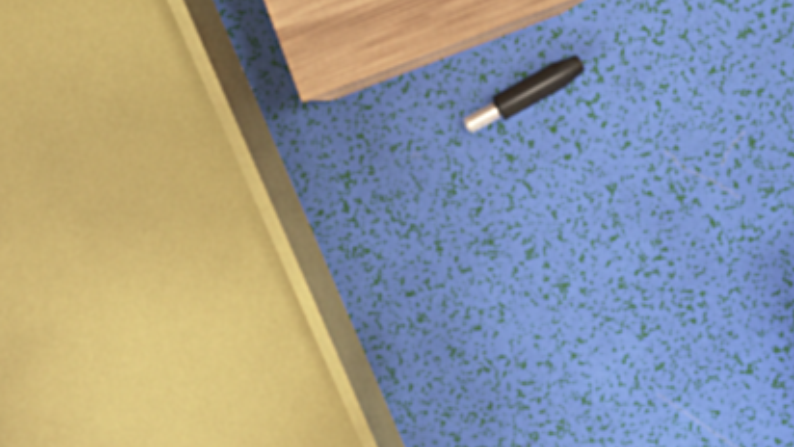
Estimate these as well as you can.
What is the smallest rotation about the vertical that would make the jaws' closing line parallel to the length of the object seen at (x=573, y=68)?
29°

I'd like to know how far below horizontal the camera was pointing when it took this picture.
80°

